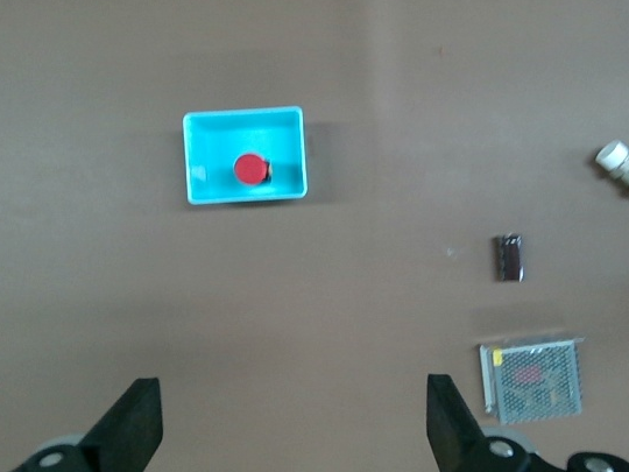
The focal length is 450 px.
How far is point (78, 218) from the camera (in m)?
0.61
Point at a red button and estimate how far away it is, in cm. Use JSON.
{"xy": [253, 168], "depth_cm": 53.4}
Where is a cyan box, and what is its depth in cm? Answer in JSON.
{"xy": [200, 159], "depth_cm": 59.0}
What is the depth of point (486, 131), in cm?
62.0
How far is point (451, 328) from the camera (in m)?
0.62
